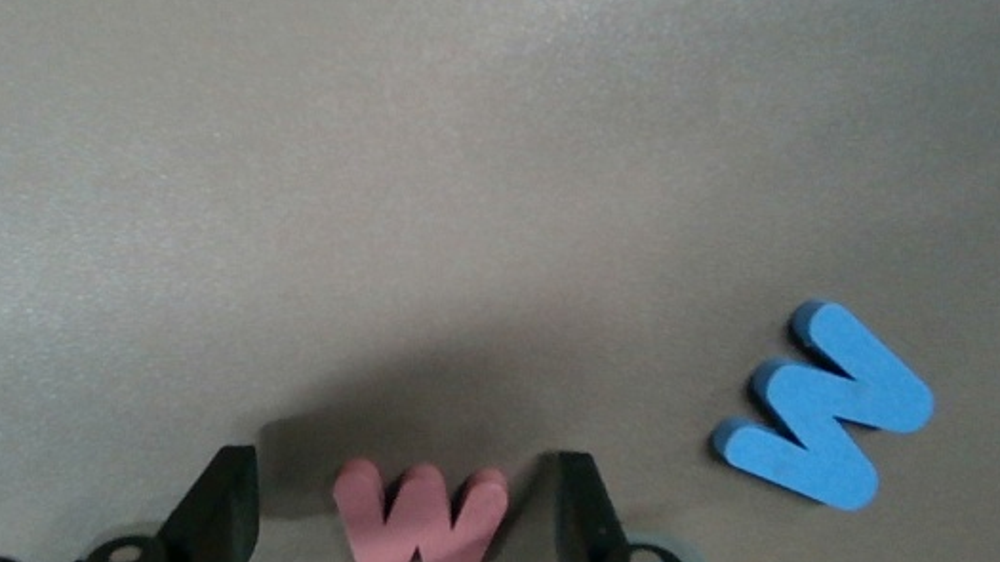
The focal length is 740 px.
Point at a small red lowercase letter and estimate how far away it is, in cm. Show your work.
Pixel: (418, 521)
Opposite edges: (341, 520), (497, 533)
Span in the image = √((497 - 341)² + (533 - 520)²) = 157 px
Actual span ≈ 3.2 cm
Distance from the camera = focal length × actual span / span in the image = 740 × 3.2 / 157 = 15.1 cm
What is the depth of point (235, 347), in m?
0.16
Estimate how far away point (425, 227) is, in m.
0.15
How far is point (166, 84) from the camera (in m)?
0.15
